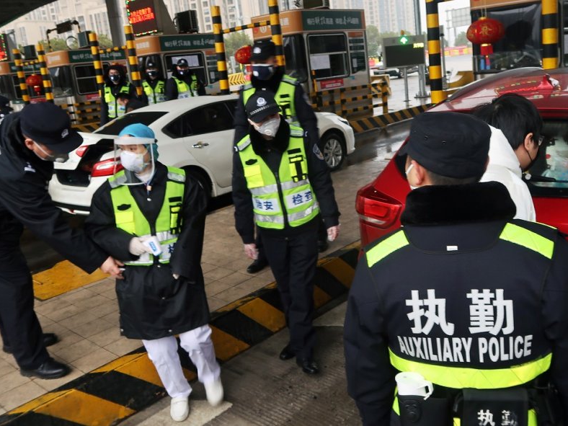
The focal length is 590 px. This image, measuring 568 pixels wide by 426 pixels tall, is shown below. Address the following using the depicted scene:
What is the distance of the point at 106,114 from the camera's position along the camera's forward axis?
1054 cm

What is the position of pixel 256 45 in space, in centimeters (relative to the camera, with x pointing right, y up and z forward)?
(-22, 139, 492)

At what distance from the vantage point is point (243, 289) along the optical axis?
4617mm

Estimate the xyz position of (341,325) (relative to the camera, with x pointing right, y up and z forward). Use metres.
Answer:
(0.41, -0.80, 4.18)

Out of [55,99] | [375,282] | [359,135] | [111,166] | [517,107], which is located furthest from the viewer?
[55,99]

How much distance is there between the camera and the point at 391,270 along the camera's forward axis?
4.96ft

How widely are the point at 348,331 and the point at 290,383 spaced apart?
199cm

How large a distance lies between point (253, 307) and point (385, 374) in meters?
2.49

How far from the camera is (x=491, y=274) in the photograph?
1.42 m

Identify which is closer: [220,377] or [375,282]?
[375,282]

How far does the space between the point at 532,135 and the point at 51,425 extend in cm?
272

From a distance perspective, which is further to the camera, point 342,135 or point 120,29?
point 120,29

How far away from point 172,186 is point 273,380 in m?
1.36

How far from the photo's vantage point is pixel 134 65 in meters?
12.7

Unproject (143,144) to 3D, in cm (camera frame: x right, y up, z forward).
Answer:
(-71, 35, 300)

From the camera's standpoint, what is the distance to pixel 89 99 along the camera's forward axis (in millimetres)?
20204

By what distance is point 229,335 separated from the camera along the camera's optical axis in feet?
12.9

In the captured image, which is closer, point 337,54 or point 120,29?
point 337,54

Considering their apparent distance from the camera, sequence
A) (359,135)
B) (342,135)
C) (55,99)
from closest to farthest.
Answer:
(342,135) → (359,135) → (55,99)

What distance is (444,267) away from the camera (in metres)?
1.45

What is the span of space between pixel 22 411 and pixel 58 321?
1393 millimetres

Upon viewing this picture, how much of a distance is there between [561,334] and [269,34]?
1318cm

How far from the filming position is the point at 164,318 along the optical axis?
305 centimetres
